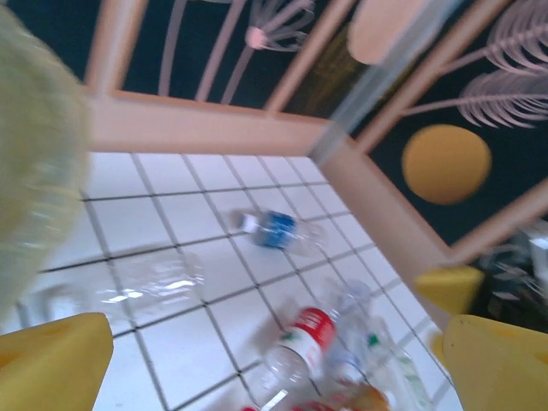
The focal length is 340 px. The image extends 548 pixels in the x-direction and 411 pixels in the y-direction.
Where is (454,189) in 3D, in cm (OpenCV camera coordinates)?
(40.3, -3.9, 74.7)

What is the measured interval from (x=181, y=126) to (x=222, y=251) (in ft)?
0.80

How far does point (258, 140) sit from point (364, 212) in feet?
1.13

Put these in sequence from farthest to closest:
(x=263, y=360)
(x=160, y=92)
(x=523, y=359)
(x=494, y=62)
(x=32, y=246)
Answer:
(x=494, y=62) > (x=160, y=92) > (x=263, y=360) > (x=32, y=246) > (x=523, y=359)

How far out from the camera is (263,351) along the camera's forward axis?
46.8 centimetres

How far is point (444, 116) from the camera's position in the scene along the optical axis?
743mm

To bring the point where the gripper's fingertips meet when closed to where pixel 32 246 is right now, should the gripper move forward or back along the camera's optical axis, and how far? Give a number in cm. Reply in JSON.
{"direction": "forward", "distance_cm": 3.2}

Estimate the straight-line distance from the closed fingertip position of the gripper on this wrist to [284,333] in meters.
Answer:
0.39

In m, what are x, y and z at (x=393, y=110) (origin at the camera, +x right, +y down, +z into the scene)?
(0.294, -0.234, 0.819)

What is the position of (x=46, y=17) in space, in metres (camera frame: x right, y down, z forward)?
(-0.252, -0.212, 0.374)

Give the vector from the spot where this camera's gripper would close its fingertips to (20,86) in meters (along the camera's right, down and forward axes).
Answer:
(-0.140, -0.101, 0.092)

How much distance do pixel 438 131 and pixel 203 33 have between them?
54.8cm

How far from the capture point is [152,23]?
44.3cm

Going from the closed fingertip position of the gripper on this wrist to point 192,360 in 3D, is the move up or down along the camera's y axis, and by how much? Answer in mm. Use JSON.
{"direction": "down", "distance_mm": 152}

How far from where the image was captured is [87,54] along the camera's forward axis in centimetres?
42.9

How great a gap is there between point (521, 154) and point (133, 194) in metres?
0.72

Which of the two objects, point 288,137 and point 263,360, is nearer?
point 263,360

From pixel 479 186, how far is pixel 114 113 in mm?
716

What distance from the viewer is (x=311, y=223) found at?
2.418 feet

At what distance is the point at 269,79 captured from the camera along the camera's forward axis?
64.5cm

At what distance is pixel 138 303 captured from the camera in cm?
42.0

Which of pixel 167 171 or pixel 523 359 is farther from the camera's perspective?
pixel 167 171

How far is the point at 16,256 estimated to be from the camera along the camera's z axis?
0.12m

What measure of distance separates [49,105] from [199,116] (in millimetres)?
456

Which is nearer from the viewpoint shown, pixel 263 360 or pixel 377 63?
pixel 263 360

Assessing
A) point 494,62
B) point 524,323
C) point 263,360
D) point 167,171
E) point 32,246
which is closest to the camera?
point 32,246

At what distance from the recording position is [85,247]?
1.412 feet
